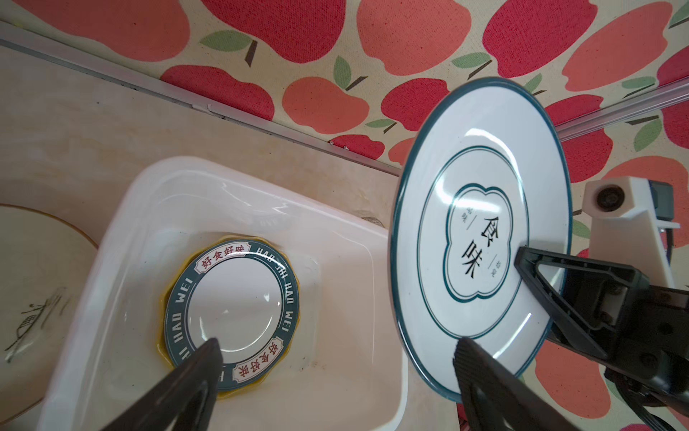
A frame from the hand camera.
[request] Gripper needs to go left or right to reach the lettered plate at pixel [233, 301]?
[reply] Left, no doubt.
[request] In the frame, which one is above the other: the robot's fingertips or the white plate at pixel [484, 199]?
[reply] In the frame, the white plate at pixel [484, 199] is above the robot's fingertips.
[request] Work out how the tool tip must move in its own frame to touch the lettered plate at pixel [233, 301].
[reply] The gripper should go 14.6 cm to the left, 16.4 cm down and 18.0 cm forward.
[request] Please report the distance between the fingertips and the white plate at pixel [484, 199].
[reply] roughly 13.2 cm
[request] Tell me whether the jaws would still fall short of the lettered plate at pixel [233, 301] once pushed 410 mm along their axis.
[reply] nope
